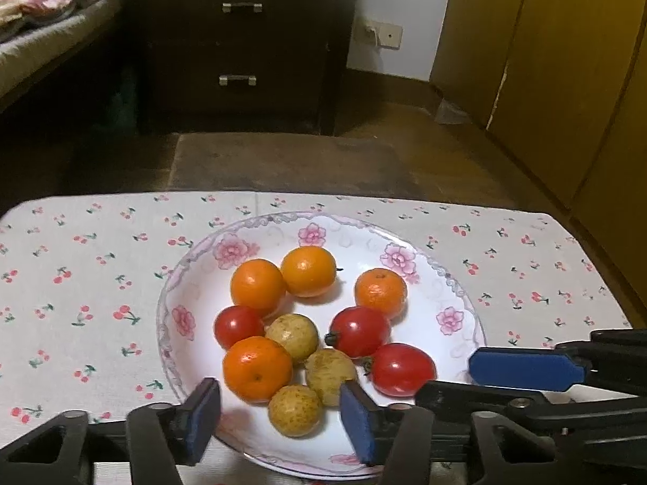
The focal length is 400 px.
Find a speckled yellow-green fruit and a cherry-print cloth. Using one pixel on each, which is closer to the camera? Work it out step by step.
Speckled yellow-green fruit: at (294, 408), depth ≈ 17.5 cm
Cherry-print cloth: at (45, 326), depth ≈ 22.3 cm
Compare the depths: 17.5 < 22.3
Closer: speckled yellow-green fruit
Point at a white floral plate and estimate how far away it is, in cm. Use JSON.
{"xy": [438, 321], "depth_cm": 23.7}
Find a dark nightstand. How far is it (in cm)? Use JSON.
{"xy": [244, 44], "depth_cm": 82.1}
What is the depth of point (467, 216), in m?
0.342
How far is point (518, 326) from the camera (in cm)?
26.2
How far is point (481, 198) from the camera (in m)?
0.926
